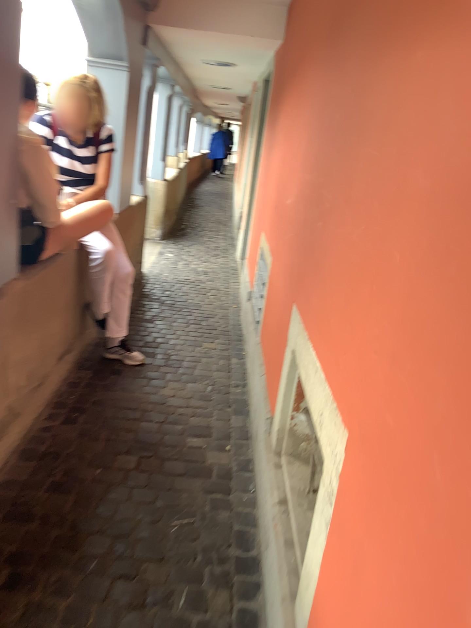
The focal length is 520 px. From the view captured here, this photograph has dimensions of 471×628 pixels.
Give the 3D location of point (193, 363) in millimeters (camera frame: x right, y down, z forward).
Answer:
(-248, 340, 3166)

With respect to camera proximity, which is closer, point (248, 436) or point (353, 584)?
point (353, 584)

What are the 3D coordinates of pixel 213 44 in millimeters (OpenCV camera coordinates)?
(-168, -2090, 4137)

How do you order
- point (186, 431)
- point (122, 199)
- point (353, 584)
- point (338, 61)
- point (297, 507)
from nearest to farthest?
1. point (353, 584)
2. point (338, 61)
3. point (297, 507)
4. point (186, 431)
5. point (122, 199)

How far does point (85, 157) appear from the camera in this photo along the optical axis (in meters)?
2.76

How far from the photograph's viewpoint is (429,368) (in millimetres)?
672

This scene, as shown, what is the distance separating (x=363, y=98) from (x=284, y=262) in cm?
123

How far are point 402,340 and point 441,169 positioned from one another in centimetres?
25

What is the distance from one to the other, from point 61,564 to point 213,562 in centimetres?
48

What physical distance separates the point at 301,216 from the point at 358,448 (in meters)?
1.07

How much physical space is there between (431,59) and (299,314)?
925 millimetres

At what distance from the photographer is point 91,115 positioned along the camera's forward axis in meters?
2.67

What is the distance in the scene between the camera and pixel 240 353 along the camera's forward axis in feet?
11.0

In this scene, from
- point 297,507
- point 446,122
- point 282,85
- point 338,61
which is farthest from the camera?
point 282,85

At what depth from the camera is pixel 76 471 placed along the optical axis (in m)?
2.05

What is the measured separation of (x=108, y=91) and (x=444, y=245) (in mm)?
3256

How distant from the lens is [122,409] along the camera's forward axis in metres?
2.54

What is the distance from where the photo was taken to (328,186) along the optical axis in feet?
4.79

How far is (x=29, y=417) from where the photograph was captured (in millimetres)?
2201

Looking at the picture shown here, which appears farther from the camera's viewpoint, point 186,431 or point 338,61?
point 186,431

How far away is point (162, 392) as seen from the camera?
9.06 ft

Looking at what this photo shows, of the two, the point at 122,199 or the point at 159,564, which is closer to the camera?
the point at 159,564

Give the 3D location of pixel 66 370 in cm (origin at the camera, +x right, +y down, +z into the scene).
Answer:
(-87, 33, 270)
